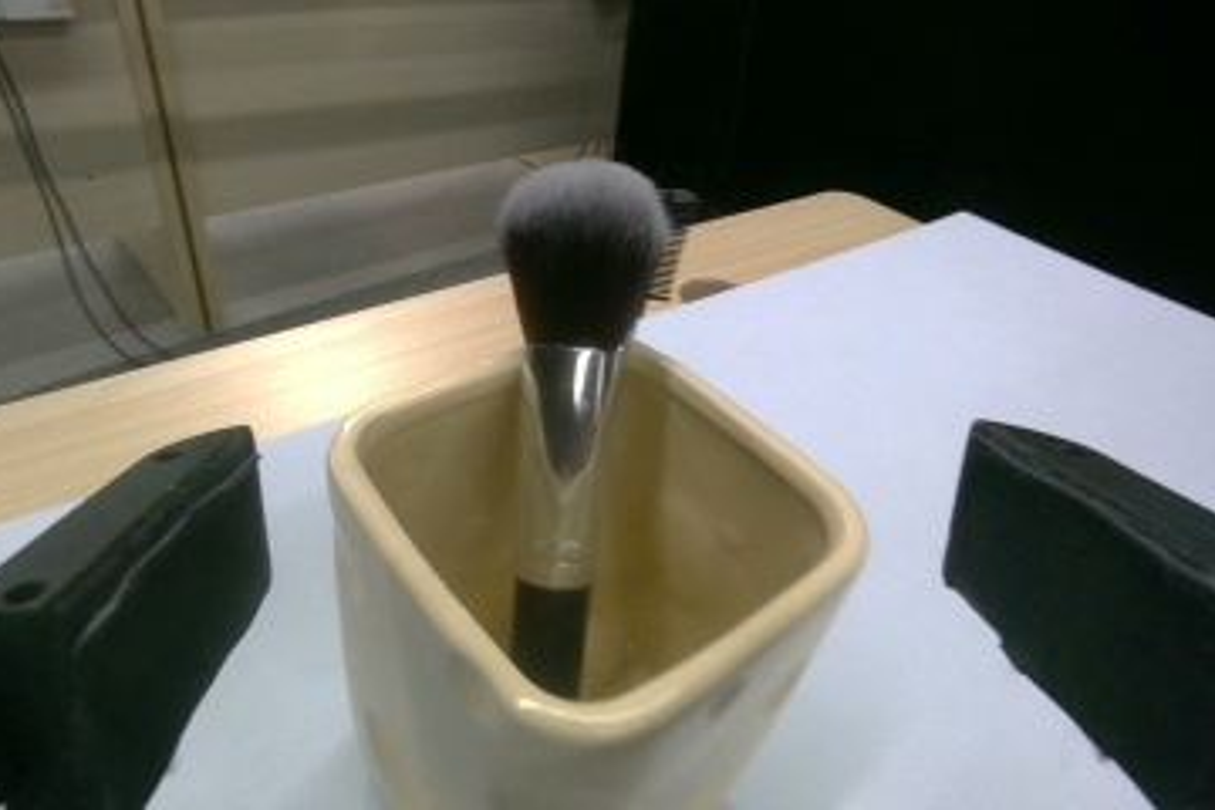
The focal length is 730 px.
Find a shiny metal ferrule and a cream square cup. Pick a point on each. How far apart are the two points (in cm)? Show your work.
Shiny metal ferrule: pixel (572, 376), depth ≈ 14.7 cm
Cream square cup: pixel (734, 541), depth ≈ 16.4 cm
Offset across the image ≈ 5.2 cm
Depth offset = 16.4 − 14.7 = 1.7 cm
Straight-line distance = √(offset across the image² + depth offset²) = √(5.2² + 1.7²) = 5.5 cm
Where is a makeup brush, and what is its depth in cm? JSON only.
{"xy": [585, 227], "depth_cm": 13.9}
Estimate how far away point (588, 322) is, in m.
0.14
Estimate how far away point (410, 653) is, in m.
0.12
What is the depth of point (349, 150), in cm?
142.8
